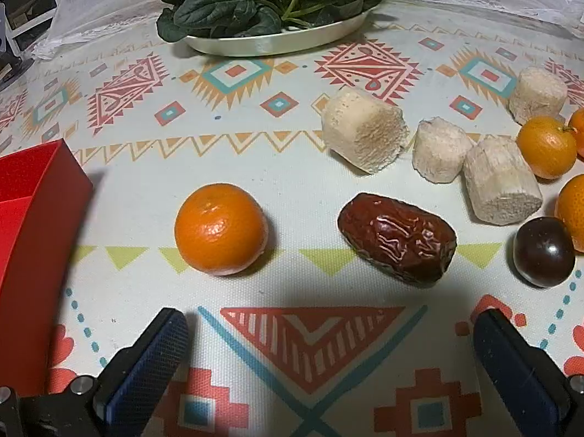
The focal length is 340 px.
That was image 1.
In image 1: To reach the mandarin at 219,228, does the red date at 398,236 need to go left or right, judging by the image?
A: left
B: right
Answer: A
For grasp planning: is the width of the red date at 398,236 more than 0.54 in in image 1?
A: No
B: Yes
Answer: B
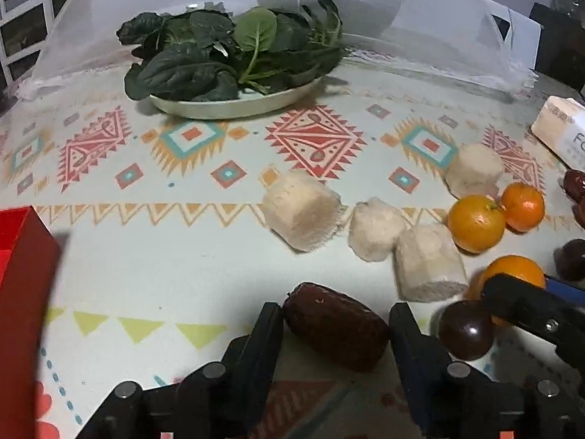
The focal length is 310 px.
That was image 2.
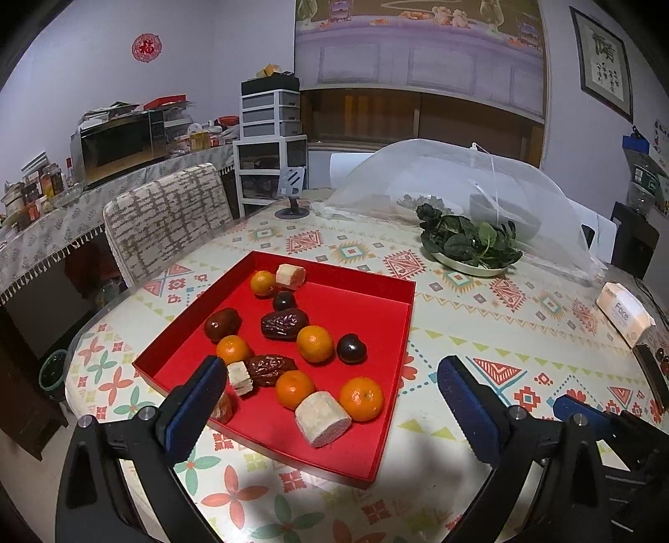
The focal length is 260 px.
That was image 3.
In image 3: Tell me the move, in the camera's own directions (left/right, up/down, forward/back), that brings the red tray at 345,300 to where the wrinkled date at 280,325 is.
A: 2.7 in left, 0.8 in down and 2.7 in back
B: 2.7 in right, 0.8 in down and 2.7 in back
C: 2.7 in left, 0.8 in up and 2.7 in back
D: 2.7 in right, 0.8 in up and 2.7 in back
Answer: A
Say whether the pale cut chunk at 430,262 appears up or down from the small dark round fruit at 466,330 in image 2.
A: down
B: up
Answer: B
